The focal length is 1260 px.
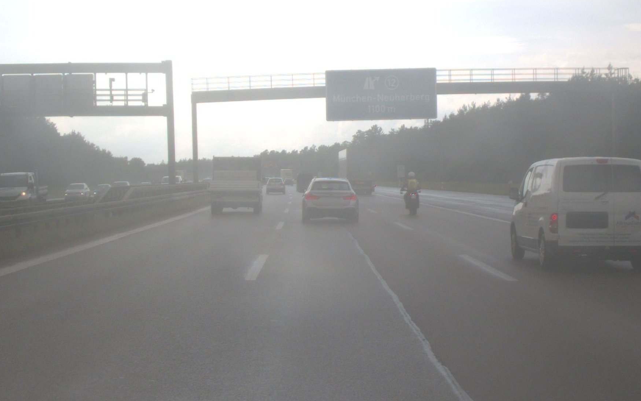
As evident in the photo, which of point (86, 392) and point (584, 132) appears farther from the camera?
point (584, 132)

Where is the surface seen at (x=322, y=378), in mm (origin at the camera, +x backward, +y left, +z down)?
(-9391, -17, 1316)

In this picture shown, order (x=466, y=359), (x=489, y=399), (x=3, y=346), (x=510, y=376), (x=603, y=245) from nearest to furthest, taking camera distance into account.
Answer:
(x=489, y=399) → (x=510, y=376) → (x=466, y=359) → (x=3, y=346) → (x=603, y=245)

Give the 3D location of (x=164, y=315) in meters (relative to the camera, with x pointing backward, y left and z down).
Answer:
(-13.28, 1.65, 1.20)

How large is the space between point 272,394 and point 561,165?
41.4 feet

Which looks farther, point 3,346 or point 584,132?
point 584,132

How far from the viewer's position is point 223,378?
936 centimetres

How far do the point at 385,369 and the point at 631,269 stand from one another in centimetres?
980

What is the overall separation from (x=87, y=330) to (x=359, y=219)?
27.3m

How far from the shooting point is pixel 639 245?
1858 cm

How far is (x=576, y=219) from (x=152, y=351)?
9553mm

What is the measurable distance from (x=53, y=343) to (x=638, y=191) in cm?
1034

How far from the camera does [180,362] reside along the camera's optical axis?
396 inches

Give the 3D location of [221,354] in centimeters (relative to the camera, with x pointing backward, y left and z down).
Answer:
(-1044, 82, 127)

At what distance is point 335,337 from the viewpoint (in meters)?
11.7

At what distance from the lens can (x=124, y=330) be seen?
12169 mm

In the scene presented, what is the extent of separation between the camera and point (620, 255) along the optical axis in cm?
1856

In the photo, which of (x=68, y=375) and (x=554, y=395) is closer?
(x=554, y=395)

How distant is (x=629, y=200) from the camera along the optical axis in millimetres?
18562

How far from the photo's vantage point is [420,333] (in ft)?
39.1

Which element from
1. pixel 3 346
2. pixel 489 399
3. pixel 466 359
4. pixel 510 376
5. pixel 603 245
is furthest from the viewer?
pixel 603 245

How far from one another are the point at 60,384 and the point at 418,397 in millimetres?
2639

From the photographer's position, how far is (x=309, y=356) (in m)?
10.5
